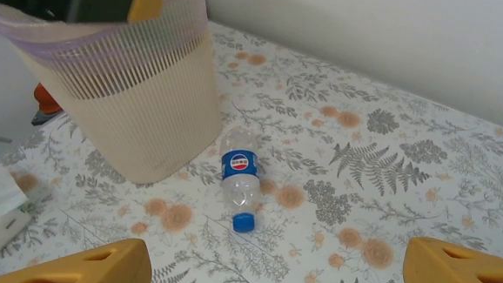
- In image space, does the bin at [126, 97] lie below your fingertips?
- No.
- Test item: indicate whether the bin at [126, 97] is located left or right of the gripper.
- Left.
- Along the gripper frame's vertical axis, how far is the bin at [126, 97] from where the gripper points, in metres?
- Down 0.077 metres.
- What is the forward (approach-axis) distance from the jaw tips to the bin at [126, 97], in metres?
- 0.328 metres.
